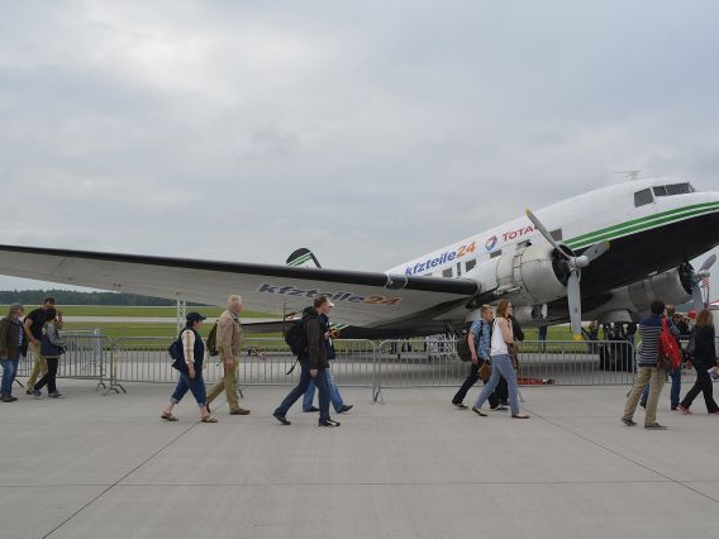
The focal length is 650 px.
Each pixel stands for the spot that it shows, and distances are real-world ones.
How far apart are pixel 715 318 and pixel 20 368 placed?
940 inches

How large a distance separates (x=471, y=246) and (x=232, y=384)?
9604 mm

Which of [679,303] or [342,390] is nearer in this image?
[342,390]

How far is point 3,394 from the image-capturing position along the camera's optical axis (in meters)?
11.1

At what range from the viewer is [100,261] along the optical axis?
1330cm

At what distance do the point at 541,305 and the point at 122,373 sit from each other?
10897 mm

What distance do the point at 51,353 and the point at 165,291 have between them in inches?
178

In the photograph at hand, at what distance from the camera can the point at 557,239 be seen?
15.5m

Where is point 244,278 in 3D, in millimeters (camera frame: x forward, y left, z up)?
(15137, 2672, -222)

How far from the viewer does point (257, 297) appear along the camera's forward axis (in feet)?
55.1

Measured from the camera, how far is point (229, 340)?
9272mm

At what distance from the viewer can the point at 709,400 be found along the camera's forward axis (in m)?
9.70

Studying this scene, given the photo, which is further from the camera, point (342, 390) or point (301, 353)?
point (342, 390)

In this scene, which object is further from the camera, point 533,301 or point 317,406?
point 533,301

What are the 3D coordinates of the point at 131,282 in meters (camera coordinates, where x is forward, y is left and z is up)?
(14.96, 5.28, -0.31)

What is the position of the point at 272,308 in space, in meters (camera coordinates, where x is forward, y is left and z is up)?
(18.12, 2.42, -1.08)

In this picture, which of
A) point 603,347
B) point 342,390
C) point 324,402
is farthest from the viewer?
point 603,347

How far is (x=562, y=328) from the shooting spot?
2391 inches

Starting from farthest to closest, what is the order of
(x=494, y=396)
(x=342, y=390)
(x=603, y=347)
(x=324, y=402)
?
(x=603, y=347) → (x=342, y=390) → (x=494, y=396) → (x=324, y=402)

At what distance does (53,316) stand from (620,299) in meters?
13.9

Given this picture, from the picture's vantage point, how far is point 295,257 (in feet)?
81.8

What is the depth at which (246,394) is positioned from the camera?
12635 mm

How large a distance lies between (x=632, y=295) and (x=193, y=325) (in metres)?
12.7
